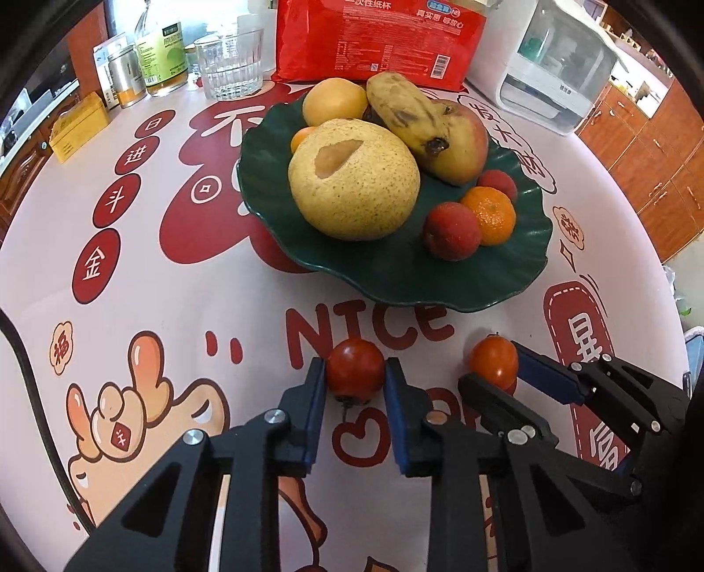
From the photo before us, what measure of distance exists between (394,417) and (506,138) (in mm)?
362

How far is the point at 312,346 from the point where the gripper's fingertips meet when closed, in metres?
0.022

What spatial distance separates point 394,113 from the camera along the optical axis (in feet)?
0.390

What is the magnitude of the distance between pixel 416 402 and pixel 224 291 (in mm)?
113

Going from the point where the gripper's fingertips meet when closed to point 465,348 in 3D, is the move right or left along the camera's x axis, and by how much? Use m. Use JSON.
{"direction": "right", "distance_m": 0.066}

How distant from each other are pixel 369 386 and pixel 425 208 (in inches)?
4.87

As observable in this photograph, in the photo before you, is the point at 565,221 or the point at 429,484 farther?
the point at 565,221

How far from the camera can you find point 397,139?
11.9cm

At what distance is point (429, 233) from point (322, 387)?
0.332ft

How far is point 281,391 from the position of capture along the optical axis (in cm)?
12.2

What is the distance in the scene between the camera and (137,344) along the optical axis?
0.118 meters

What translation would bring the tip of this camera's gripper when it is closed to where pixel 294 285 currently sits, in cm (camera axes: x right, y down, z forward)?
(-3.0, -4.2, 1.4)

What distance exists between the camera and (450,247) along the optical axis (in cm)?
14.0

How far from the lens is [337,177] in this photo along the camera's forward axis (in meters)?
0.112

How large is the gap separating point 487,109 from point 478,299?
0.371 meters

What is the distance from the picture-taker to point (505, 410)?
0.097 m

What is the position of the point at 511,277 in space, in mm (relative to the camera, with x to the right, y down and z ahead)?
(97, -12, 143)

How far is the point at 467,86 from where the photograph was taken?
0.339 metres

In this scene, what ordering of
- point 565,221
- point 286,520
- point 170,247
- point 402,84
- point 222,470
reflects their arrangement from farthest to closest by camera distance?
point 565,221 > point 170,247 > point 402,84 > point 286,520 > point 222,470

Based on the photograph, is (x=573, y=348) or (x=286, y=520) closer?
(x=286, y=520)

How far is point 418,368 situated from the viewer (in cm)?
13.5

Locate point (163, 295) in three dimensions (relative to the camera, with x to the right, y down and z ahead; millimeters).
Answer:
(-110, -2, 132)

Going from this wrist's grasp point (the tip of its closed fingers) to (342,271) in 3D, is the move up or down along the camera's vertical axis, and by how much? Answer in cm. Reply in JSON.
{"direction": "up", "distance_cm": 4.7}

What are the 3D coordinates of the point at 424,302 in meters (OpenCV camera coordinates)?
(0.034, 0.002, 0.119)

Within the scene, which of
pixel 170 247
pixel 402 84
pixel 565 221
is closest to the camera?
pixel 402 84

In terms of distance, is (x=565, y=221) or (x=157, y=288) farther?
(x=565, y=221)
